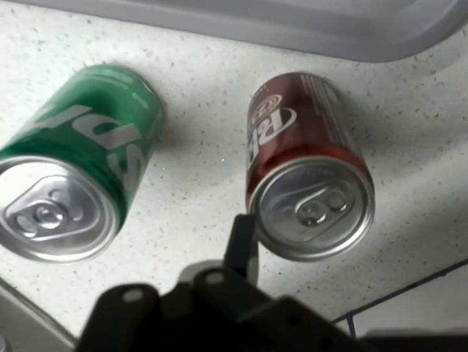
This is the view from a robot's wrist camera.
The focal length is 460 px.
the depth at the green Sprite can (millimeters)? Number only.
180

Could you tell me the width of the green Sprite can (millimeters)? Number only.
57

Actual length of the green Sprite can, please. Answer in millimeters. Number only.
109

